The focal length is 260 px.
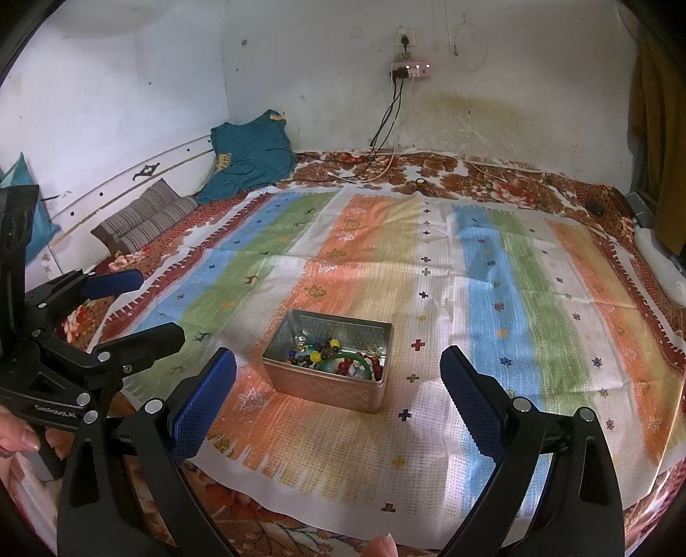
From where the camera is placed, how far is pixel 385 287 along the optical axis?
18.48 inches

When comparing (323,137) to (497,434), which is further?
(323,137)

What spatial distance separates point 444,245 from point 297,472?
51.5cm

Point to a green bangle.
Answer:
(352,357)

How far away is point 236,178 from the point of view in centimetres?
95.5

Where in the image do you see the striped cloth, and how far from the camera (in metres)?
(493, 279), 0.447 metres

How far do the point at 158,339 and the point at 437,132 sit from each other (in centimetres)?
117.0

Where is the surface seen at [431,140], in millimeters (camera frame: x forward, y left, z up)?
(971, -383, 600)

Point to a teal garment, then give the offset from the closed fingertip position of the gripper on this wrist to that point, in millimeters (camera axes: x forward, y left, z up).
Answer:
(249, 150), offset (916, 424, 629)

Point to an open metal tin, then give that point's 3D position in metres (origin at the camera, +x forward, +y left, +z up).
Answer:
(373, 332), at (0.329, -0.040, -0.066)

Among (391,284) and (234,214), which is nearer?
(391,284)

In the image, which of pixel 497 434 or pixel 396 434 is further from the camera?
pixel 396 434

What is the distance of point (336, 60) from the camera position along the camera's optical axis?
33.84 inches

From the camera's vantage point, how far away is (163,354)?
0.108m

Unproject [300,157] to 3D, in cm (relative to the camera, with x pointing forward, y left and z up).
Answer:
(113.7, 19.5, 58.0)

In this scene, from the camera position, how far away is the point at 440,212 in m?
0.690

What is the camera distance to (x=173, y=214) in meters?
0.784

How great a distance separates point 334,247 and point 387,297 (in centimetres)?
19.6

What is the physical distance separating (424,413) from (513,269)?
38.1cm

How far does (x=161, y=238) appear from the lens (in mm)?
706

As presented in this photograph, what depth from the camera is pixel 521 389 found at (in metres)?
0.273
